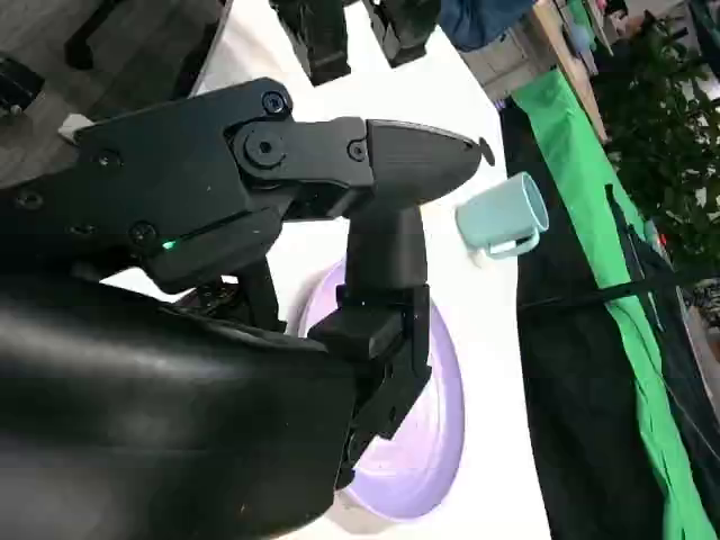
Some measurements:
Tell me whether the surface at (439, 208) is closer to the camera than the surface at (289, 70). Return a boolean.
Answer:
False
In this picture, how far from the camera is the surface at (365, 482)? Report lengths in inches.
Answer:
10.2 in
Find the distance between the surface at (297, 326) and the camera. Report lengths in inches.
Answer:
10.8 in
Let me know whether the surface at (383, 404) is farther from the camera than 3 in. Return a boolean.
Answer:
True
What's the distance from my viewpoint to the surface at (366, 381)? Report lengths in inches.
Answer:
4.0 in
